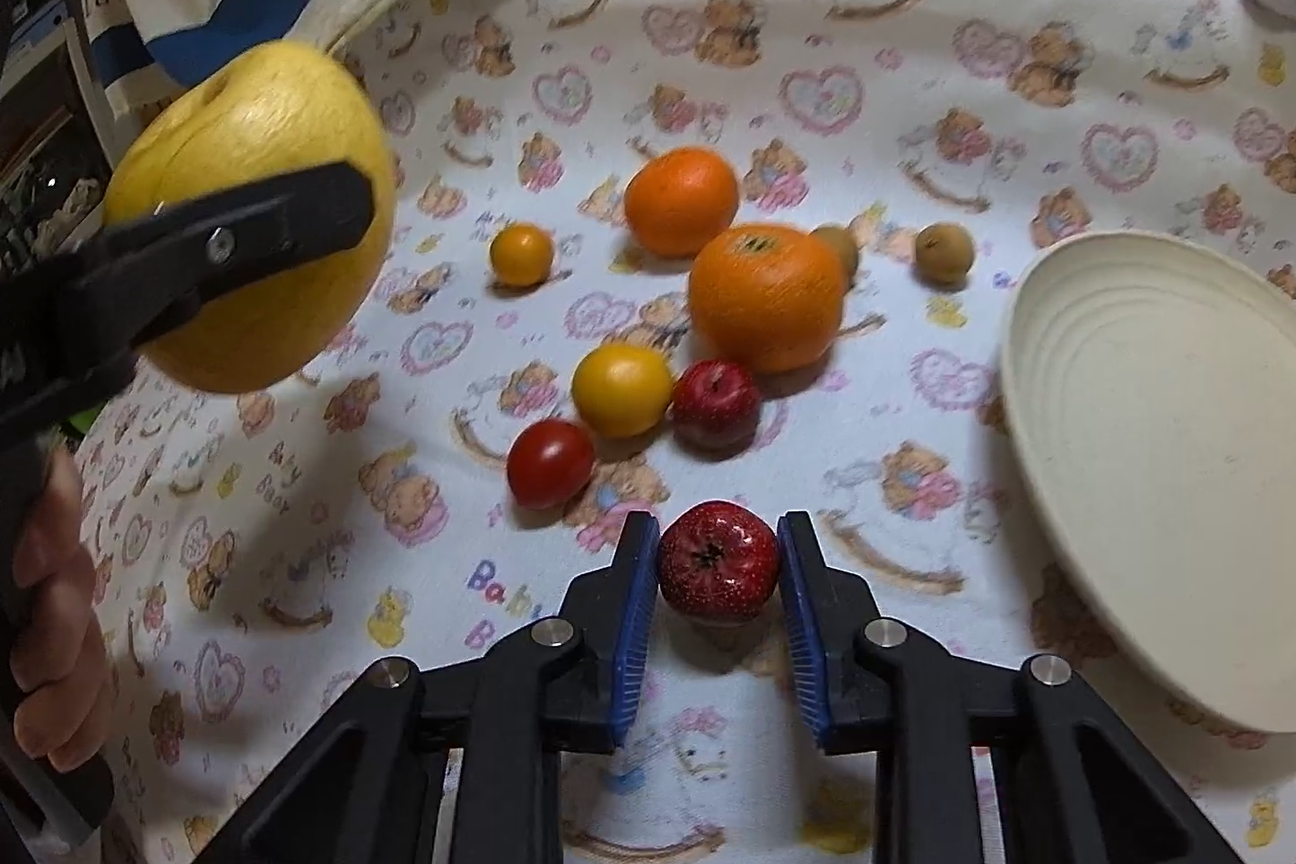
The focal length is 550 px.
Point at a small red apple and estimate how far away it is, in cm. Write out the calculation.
Location: (717, 560)
Opposite edges: (706, 621), (731, 502)
Apparent size = √((731 - 706)² + (621 - 502)²) = 122 px
True size ≈ 2.5 cm
Depth = focal length · true size / apparent size = 550 · 2.5 / 122 = 11.3 cm
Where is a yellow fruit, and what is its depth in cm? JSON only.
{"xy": [622, 389], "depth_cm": 15.4}
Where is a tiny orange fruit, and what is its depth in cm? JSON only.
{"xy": [520, 255], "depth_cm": 21.4}
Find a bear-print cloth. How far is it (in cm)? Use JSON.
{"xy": [987, 76], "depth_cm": 17.4}
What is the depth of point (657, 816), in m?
0.095
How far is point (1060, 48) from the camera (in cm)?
15.1
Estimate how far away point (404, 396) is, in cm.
19.3
